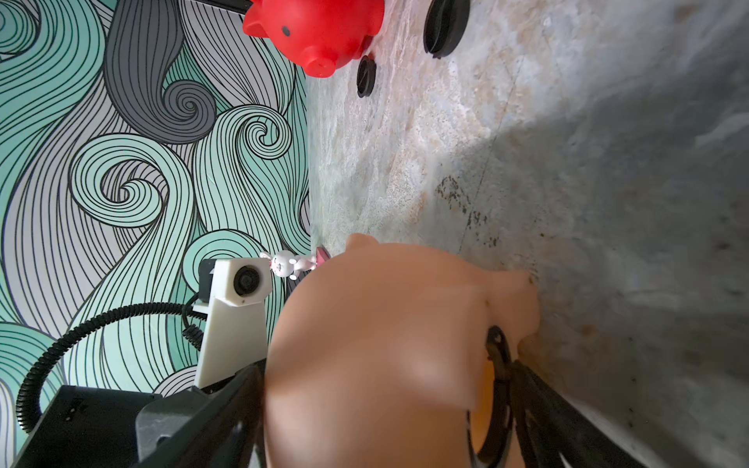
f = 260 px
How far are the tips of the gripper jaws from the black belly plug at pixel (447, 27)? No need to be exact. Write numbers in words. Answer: Eighteen centimetres
